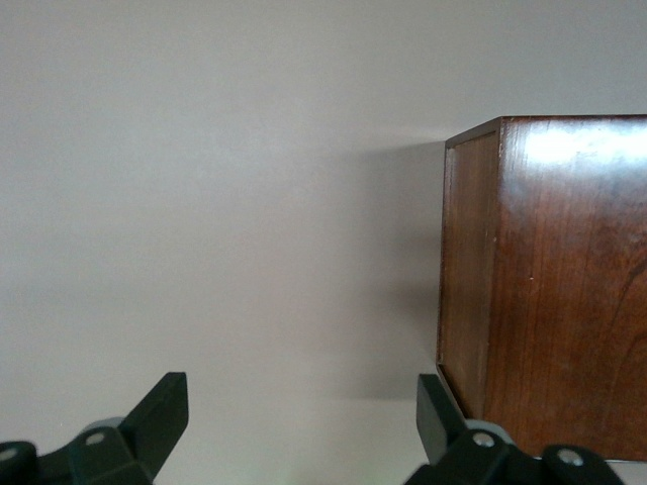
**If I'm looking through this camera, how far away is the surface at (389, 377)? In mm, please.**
623 millimetres

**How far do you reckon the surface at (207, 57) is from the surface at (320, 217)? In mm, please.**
285 millimetres

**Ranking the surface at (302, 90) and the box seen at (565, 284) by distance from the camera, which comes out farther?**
the surface at (302, 90)

